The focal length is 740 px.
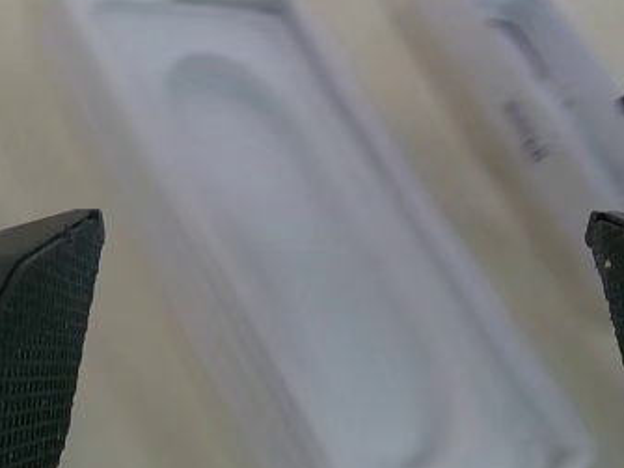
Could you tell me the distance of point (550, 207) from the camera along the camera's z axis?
1.070 ft

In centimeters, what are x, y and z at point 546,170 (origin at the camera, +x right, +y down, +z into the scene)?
(10.5, -2.9, 33.4)

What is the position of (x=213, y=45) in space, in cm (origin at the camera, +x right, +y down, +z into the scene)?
(-3.4, -6.5, 24.7)

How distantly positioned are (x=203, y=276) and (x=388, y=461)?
0.220 ft

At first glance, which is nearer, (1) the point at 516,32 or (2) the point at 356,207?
(2) the point at 356,207

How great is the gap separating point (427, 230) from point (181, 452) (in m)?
0.13

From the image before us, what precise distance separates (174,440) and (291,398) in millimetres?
34

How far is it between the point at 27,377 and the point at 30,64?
144mm

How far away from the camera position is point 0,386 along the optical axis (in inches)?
2.69

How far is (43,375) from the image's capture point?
80 millimetres

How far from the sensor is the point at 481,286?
26.0cm

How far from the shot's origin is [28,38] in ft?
0.66

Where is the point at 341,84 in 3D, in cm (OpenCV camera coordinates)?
(1.1, -5.7, 28.0)

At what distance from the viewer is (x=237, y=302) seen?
192 millimetres

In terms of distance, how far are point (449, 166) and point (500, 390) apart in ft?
0.31

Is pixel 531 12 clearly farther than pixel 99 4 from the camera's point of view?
Yes

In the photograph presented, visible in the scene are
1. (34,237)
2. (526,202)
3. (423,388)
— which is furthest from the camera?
(526,202)

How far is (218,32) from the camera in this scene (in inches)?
9.96

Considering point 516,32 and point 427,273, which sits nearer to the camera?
point 427,273

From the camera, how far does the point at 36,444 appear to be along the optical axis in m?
0.08

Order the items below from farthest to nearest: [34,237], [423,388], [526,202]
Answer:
[526,202], [423,388], [34,237]

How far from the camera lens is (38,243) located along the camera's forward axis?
81mm
